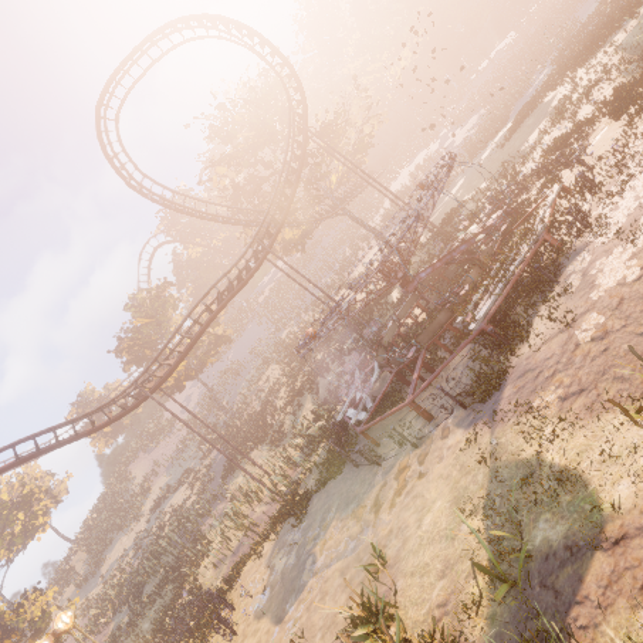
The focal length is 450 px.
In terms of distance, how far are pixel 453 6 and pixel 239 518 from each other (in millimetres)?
71375

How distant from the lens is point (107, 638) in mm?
33434

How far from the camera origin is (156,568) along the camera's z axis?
3460 cm

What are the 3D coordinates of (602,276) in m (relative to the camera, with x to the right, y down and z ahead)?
(6.03, -1.02, 9.82)

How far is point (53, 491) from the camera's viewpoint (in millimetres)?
57244

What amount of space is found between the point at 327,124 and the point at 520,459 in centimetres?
3178

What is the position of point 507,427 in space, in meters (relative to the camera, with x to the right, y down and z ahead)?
(3.74, 2.09, 9.49)

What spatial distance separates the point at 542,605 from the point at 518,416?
12.3ft

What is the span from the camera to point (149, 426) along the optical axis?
7146 centimetres

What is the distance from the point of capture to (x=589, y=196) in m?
13.3

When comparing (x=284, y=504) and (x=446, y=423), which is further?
(x=284, y=504)

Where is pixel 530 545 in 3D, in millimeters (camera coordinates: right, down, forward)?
(3061, 3249, 7099)

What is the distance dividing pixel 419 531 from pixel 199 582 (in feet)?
61.8

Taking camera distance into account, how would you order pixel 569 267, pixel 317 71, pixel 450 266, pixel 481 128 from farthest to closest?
pixel 317 71, pixel 481 128, pixel 450 266, pixel 569 267

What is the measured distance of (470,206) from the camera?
27.0 m

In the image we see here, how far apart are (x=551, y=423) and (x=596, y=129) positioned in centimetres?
1396

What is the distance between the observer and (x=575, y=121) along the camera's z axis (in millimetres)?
18946

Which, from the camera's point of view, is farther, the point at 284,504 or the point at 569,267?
the point at 284,504

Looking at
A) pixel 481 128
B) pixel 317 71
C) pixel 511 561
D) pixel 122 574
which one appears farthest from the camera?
pixel 317 71

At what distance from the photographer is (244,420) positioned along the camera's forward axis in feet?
142

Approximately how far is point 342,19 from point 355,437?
6368cm

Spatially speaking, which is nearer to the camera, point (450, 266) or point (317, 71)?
point (450, 266)

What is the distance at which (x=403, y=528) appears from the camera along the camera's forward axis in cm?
1076
